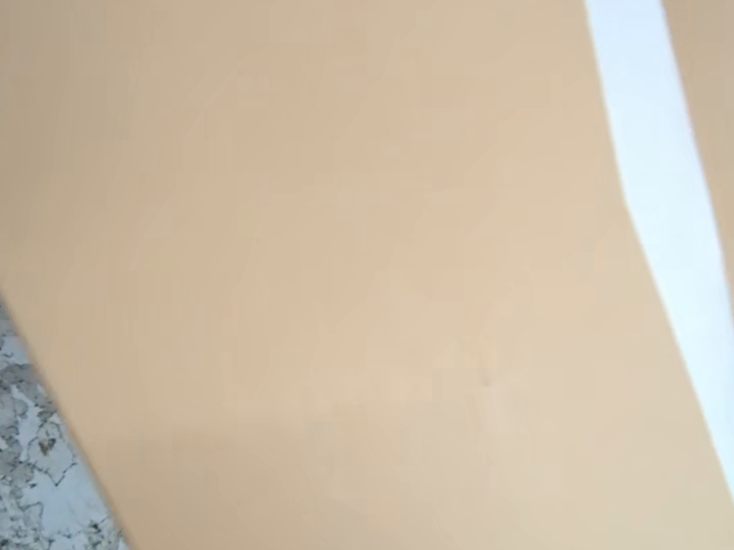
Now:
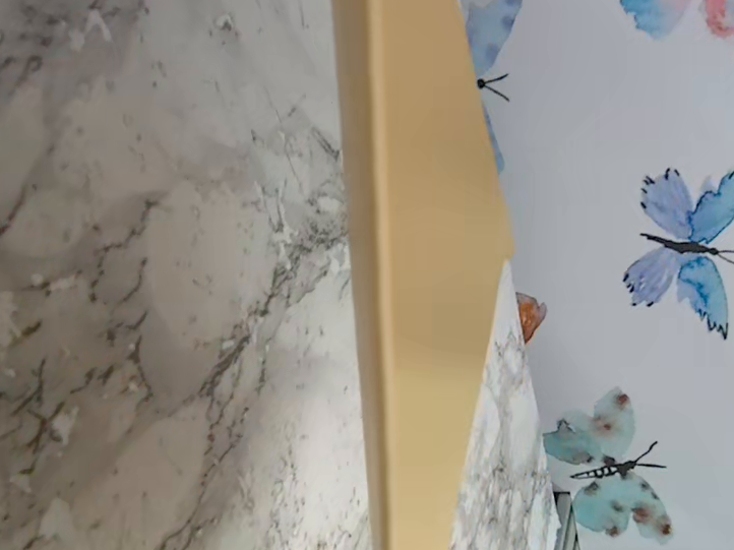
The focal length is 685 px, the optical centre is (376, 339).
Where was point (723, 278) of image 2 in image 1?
out of view
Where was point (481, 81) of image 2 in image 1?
hidden
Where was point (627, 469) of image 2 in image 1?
out of view
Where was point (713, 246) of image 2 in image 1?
out of view
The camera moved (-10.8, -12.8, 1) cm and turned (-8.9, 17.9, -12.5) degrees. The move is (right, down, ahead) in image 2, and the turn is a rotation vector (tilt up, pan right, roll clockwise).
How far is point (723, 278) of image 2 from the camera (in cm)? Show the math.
Match in image 1: out of view, so can't triangulate
Depth ≈ 58.6 cm
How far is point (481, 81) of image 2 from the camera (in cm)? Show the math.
Match in image 1: hidden, so can't triangulate
Depth ≈ 60.4 cm
